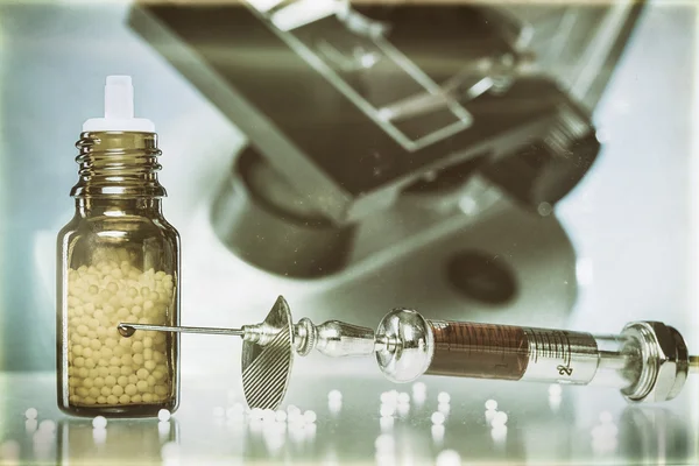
Prompt: Figure out the length of the metal syringe needle. Use a full sentence.
Response: The longest visible dimension of the metal syringe needle is 0.026 m.

Prompt: How much length does the red liquid inside syringe seen at <479, 351> have? Use a full sentence.
Response: Along its longest axis, the red liquid inside syringe seen at <479, 351> measures 0.020 m.

Prompt: How long is the metal disc on syringe seen at <268, 359> physically? Use a full sentence.
Response: At full length, the metal disc on syringe seen at <268, 359> measures close to 0.023 m.

Prompt: I want to know how far the red liquid inside syringe seen at <479, 351> is from the metal disc on syringe seen at <268, 359>. Use a full sentence.
Response: The red liquid inside syringe seen at <479, 351> and the metal disc on syringe seen at <268, 359> sit about 0.045 m from each other.

Prompt: What's the minimum gripper opening that fits around the red liquid inside syringe seen at <479, 351>? Use a full sentence.
Response: The estimated width of the red liquid inside syringe seen at <479, 351> is 0.011 m.

Prompt: So how far is the bottle neck thread seen at <118, 166> from the white dropper cap seen at <119, 110>? Use a full sentence.
Response: The bottle neck thread seen at <118, 166> and the white dropper cap seen at <119, 110> sit about 0.011 m from each other.

Prompt: check: width of the bottle neck thread < 0.03 m?
Response: Yes.

Prompt: Does the white dropper cap stretch wider than 0.03 m?
Response: No.

